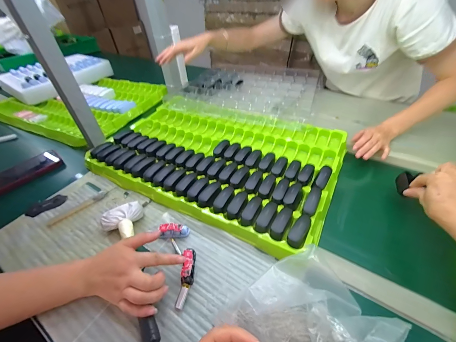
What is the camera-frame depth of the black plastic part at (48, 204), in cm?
51.3
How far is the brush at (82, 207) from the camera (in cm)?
49.8
